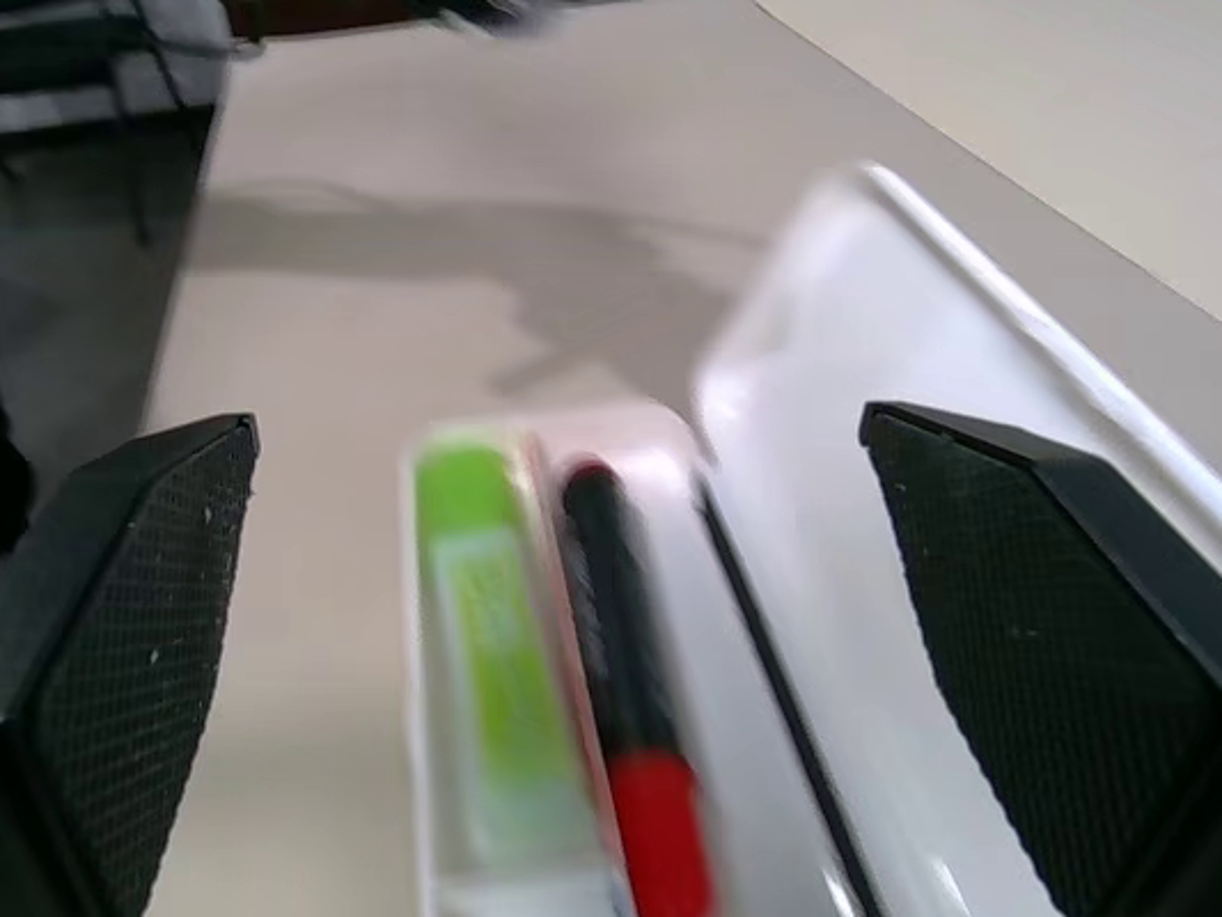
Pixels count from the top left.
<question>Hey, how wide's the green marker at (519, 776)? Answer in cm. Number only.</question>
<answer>2.4</answer>
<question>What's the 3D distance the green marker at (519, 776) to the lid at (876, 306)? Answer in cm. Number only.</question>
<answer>13.8</answer>
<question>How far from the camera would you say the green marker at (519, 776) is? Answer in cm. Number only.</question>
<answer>19.5</answer>
